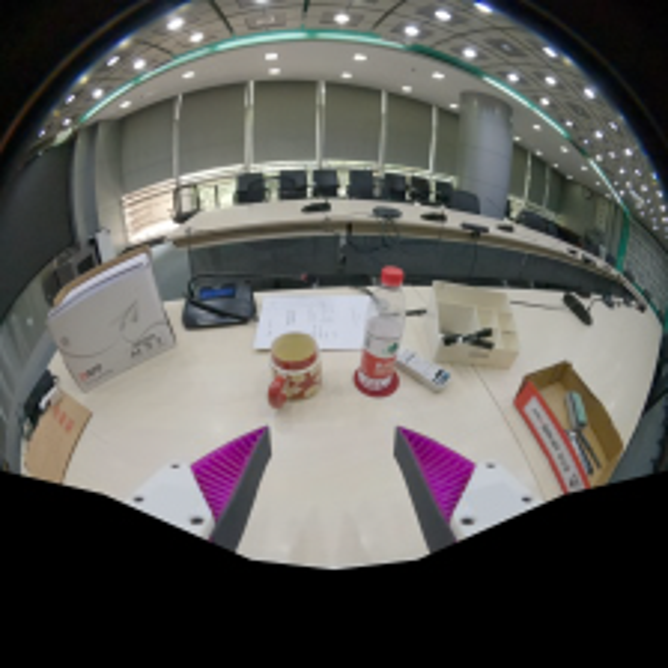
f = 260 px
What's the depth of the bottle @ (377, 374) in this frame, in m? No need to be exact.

The depth is 0.44 m.

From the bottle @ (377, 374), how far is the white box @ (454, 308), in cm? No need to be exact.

About 27 cm apart.

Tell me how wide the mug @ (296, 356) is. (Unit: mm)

79 mm

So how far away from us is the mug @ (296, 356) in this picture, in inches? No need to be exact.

The camera is 16 in from the mug @ (296, 356).

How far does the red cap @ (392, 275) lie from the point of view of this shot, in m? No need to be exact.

Around 0.35 m.

